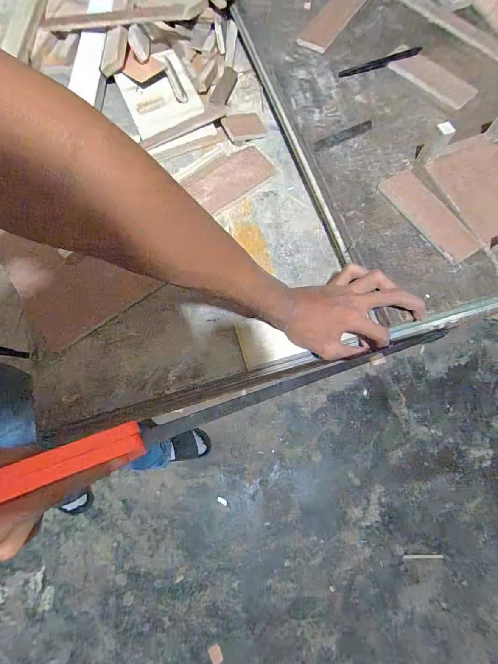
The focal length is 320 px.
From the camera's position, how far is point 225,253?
0.266 metres

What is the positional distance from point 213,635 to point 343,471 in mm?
624

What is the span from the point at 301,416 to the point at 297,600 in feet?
1.815

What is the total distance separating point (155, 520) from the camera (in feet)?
3.440

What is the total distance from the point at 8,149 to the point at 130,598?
4.129ft

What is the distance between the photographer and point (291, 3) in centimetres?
54.9

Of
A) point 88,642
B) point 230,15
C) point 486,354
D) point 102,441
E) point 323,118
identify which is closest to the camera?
point 102,441

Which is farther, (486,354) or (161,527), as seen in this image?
(486,354)

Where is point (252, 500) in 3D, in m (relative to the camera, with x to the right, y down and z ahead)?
(0.012, 0.573, 1.081)

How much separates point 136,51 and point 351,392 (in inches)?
43.47

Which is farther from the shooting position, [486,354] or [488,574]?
[486,354]

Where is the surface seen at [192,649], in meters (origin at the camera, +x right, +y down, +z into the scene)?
(-0.167, 0.941, 0.945)

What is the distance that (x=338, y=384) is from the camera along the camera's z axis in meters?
1.188

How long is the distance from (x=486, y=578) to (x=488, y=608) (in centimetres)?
8.1

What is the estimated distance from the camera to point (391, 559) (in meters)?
1.023

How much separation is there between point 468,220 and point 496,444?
108.9 centimetres

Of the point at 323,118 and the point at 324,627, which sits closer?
the point at 323,118

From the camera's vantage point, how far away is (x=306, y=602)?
0.987 m

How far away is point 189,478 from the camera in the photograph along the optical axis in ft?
3.580

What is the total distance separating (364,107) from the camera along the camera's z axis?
0.473 meters

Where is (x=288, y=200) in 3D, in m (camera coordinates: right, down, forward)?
(0.061, -0.201, 0.486)

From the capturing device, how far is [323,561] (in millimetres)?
1013

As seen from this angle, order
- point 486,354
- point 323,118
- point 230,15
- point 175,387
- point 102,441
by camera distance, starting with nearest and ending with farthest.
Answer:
point 102,441 < point 175,387 < point 323,118 < point 230,15 < point 486,354
